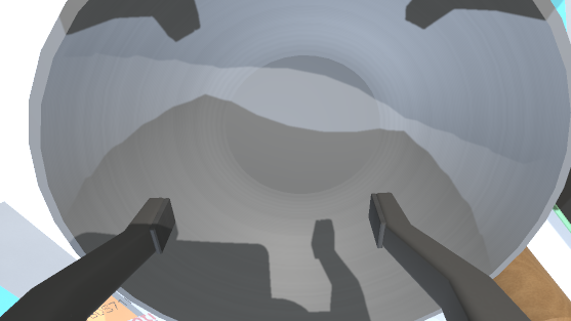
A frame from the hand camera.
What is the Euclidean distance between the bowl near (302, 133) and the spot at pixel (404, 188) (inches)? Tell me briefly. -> Around 2.2 inches, point to point.
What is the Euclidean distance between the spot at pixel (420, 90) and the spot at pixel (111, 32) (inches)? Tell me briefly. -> Around 4.5 inches, point to point.
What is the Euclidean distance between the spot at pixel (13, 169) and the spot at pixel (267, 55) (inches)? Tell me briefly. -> Around 5.4 inches, point to point.
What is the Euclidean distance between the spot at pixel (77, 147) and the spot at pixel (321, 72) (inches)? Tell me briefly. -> Around 3.7 inches, point to point.
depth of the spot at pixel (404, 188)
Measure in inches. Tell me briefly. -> About 6.5 inches from the camera.
